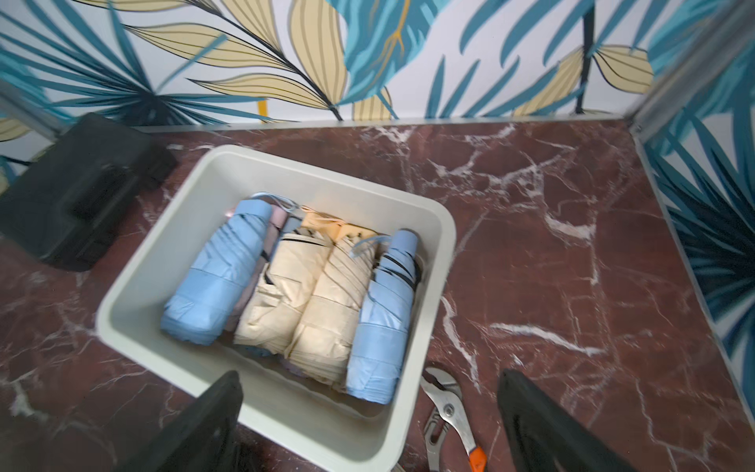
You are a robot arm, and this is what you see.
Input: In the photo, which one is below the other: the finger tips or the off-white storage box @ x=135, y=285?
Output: the finger tips
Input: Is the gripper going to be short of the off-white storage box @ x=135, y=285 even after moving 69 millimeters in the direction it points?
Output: yes
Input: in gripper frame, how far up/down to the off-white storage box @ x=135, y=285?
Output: down: 74 millimeters
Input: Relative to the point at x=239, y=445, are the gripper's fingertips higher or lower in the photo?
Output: higher
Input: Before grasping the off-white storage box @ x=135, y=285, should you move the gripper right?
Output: no
